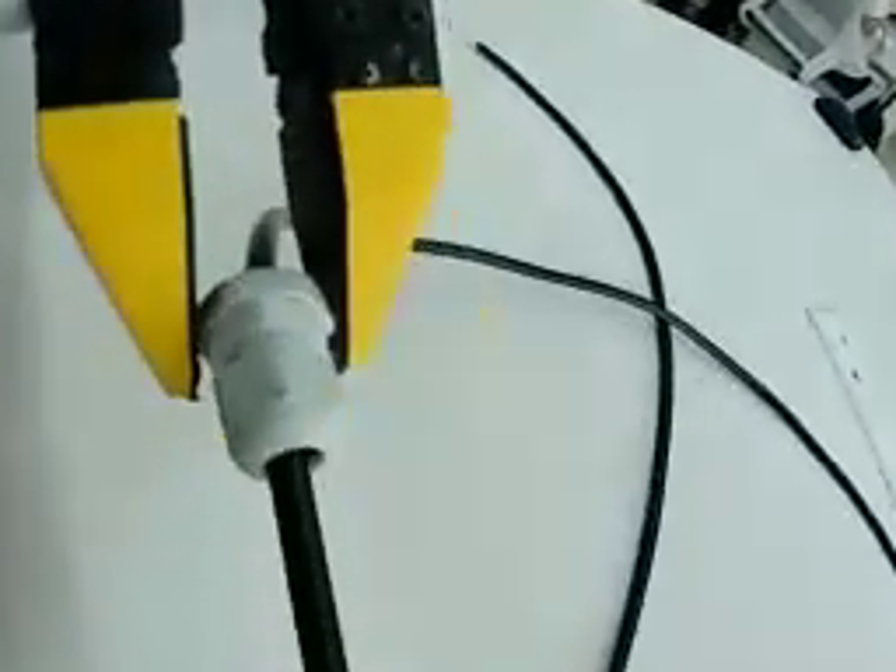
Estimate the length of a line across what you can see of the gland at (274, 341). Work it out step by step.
Actual span ≈ 2.0 cm
Edges: (206, 361), (334, 325)
Span in the image = √((334 - 206)² + (361 - 325)²) = 133 px
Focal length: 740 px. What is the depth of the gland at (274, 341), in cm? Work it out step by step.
Depth = focal length × actual span / span in the image = 740 × 2.0 / 133 = 11.1 cm
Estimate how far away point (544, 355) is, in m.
0.327
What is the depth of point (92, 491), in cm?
21.7
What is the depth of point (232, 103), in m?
0.326
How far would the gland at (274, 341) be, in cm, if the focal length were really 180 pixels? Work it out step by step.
Depth = focal length × actual span / span in the image = 180 × 2.0 / 133 = 2.7 cm
